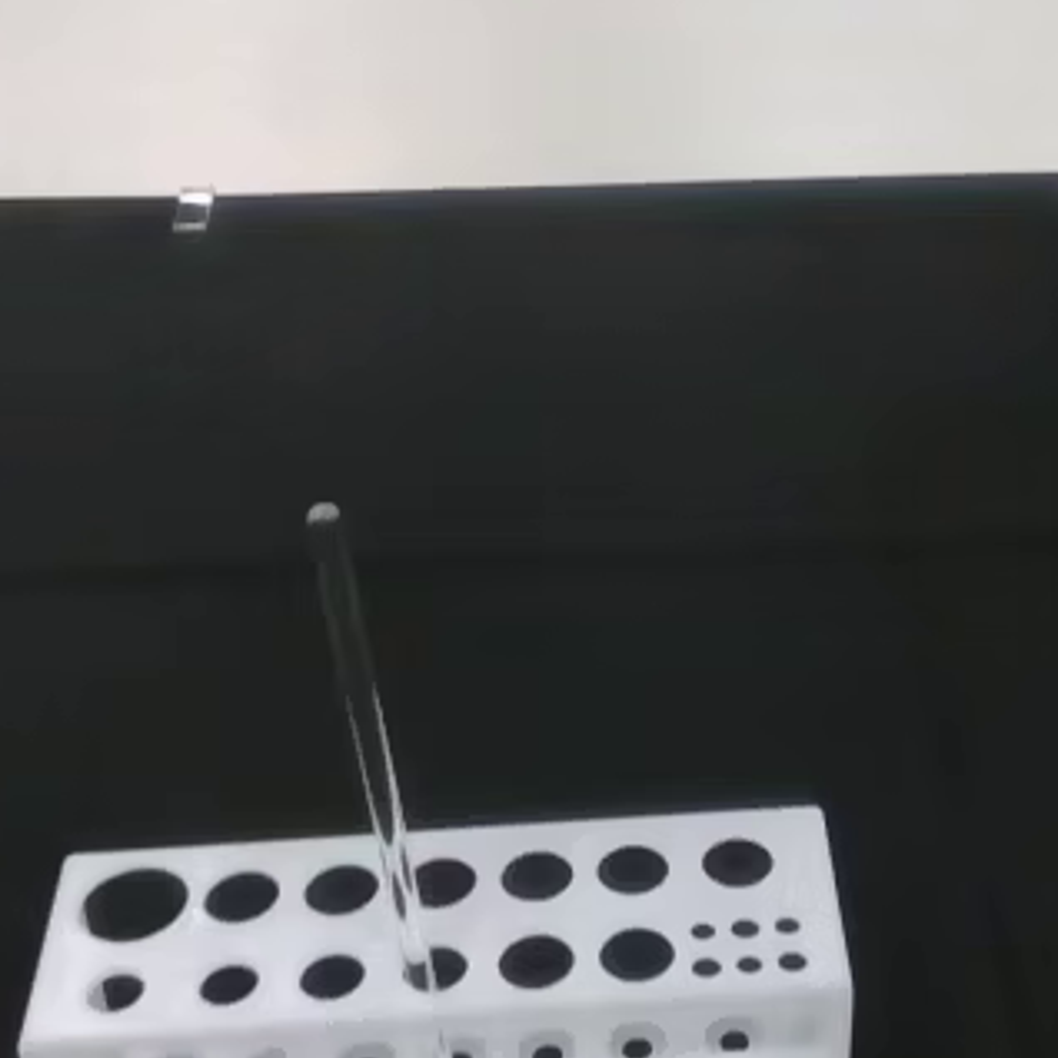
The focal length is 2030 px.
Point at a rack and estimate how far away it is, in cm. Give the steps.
Position in the image: (444, 1006)
Edges: (28, 1003), (853, 1003)
Size in pixels = 853 - 28 = 825 px
Actual size ~ 22.8 cm
Distance = focal length * actual size / size in pixels = 2030 * 22.8 / 825 = 56.1 cm
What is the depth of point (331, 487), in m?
0.91
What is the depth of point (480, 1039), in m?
0.57
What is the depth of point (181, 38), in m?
2.73
